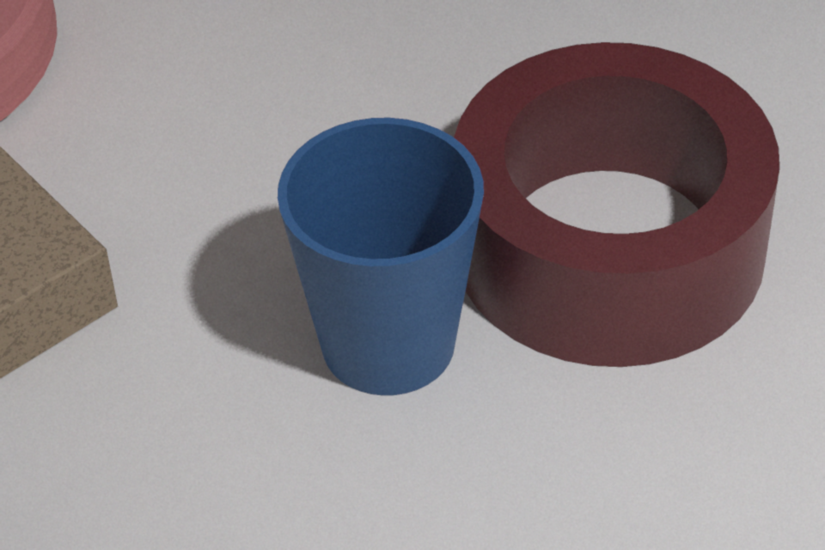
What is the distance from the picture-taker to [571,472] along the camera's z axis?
679mm

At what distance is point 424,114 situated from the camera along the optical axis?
2.600 ft

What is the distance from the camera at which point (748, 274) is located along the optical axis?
0.706 metres

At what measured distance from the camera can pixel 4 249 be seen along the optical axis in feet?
2.323

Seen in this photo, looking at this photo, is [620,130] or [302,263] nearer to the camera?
[302,263]

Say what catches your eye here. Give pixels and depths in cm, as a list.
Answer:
- cup [383, 216]: 70.5 cm

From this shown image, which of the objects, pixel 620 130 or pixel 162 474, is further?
pixel 620 130

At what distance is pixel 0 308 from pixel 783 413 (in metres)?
0.263

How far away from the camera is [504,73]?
73.6 cm

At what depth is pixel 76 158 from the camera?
0.781 meters

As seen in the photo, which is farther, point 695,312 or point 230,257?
point 230,257

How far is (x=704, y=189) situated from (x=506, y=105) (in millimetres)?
80

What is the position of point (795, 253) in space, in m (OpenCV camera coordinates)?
(0.137, -0.008, 0.741)

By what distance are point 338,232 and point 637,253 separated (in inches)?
4.01

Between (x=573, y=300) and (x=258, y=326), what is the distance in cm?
11.4

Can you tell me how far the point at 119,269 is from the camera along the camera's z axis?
0.744 m

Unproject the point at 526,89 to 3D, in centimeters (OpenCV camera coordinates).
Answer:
(4.0, -6.5, 73.1)

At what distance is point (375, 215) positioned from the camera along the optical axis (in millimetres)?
705
